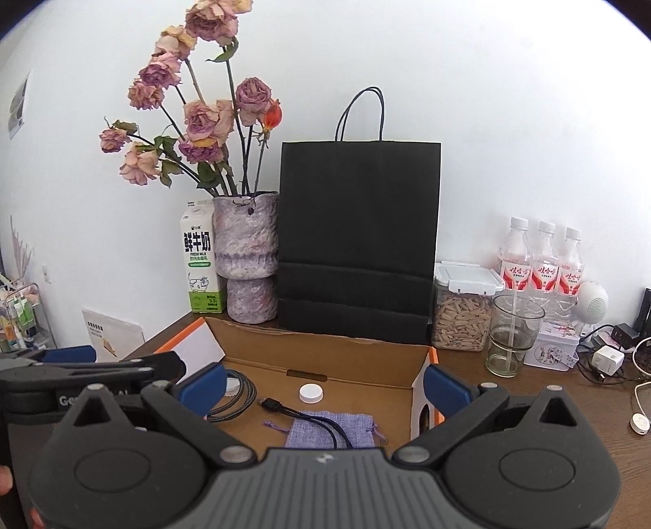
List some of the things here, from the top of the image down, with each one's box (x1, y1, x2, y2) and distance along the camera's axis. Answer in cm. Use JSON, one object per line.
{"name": "dried pink rose", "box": [139, 52, 181, 89], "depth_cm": 28.0}
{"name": "dried pink rose", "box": [236, 77, 271, 127], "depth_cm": 34.0}
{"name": "dried pink rose", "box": [128, 78, 164, 109], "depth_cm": 35.1}
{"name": "black paper bag", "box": [277, 127, 441, 343], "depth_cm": 43.7}
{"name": "dried pink rose", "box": [99, 128, 131, 153], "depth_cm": 40.1}
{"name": "dried pink rose", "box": [120, 142, 160, 186], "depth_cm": 37.8}
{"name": "milk carton", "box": [180, 200, 226, 313], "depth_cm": 57.3}
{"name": "clear plastic bottle", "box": [496, 217, 532, 291], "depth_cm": 42.9}
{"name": "white round cap", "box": [511, 217, 529, 230], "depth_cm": 42.1}
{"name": "white round cap", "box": [539, 221, 555, 234], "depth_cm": 41.4}
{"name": "white round cap", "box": [566, 227, 582, 240], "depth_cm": 39.9}
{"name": "clear plastic food container", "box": [433, 262, 505, 352], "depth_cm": 41.1}
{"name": "glass cup", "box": [486, 295, 545, 378], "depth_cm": 35.2}
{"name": "cardboard box", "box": [205, 317, 442, 457], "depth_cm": 38.0}
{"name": "white round cap", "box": [225, 377, 240, 396], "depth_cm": 35.8}
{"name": "white round cap", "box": [299, 383, 323, 404], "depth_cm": 35.8}

